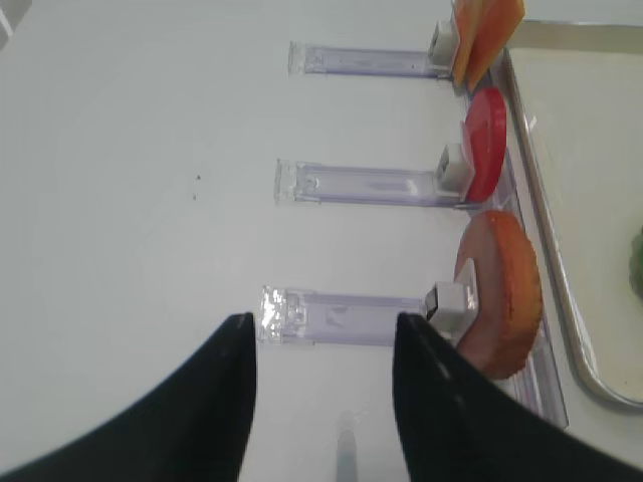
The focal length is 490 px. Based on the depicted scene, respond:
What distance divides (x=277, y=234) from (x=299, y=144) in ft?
0.30

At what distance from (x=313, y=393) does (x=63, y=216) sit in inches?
8.84

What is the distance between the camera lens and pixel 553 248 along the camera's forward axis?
353 millimetres

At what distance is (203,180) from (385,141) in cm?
15.4

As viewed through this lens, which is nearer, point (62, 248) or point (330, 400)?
point (330, 400)

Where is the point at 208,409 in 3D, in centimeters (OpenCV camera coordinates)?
(-1.8, 2.9, 7.6)

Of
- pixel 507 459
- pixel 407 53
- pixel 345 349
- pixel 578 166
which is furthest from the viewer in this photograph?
pixel 407 53

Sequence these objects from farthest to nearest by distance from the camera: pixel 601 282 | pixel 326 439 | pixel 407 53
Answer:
1. pixel 407 53
2. pixel 601 282
3. pixel 326 439

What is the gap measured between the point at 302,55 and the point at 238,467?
0.43 metres

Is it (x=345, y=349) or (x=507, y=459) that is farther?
(x=345, y=349)

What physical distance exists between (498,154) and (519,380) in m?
0.14

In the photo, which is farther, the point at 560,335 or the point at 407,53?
the point at 407,53

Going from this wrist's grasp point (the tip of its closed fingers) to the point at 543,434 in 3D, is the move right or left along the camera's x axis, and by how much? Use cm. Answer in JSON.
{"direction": "right", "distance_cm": 3.0}

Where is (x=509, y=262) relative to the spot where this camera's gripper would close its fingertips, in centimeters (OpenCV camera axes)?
(9.2, -0.7, 12.4)

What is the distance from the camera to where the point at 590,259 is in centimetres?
36.0

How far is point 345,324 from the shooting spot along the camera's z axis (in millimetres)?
326

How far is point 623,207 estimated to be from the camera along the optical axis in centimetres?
38.5

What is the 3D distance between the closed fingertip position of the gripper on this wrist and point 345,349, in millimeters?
204

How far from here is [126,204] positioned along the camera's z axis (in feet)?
1.23

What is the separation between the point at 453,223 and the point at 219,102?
0.747ft

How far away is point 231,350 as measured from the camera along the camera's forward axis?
0.10m

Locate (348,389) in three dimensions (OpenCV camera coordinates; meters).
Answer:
(0.016, 0.104, 0.304)

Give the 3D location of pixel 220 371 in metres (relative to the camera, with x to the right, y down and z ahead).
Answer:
(-0.018, 0.027, 0.088)

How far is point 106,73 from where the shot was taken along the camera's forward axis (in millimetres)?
455

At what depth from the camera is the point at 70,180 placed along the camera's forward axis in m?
0.39

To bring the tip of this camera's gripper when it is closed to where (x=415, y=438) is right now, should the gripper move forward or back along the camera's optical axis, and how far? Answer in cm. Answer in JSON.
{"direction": "back", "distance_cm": 2.2}

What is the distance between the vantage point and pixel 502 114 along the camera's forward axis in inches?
12.88
